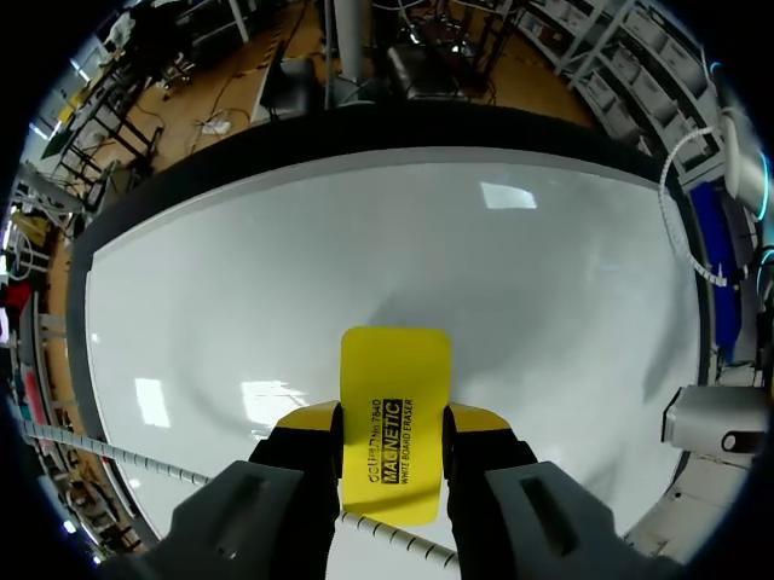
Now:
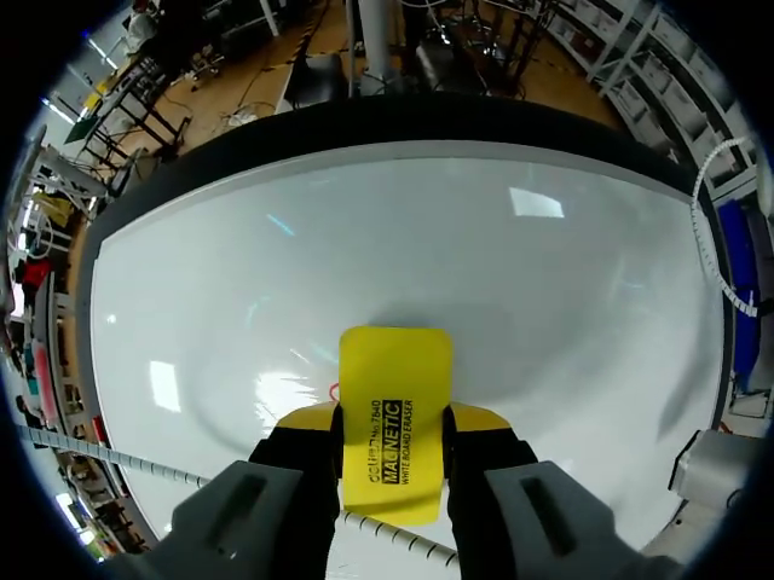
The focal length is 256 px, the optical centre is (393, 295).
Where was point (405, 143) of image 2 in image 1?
[387, 148]
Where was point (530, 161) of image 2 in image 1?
[504, 162]
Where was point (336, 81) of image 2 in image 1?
[310, 86]
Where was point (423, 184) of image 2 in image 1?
[406, 187]
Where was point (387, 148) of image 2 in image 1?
[370, 153]
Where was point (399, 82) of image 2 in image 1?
[373, 85]
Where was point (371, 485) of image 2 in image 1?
moved
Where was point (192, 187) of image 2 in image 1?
[177, 196]
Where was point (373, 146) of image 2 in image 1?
[356, 152]
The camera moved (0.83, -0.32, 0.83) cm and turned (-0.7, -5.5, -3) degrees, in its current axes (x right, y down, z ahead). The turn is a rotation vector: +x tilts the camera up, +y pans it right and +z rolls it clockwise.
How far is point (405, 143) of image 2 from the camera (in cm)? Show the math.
Match in image 1: (387, 148)
Lens distortion: too large to triangulate
Estimated depth ≈ 14.7 cm
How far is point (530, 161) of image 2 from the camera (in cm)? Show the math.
Match in image 1: (504, 162)
Lens distortion: too large to triangulate
Estimated depth ≈ 14.2 cm
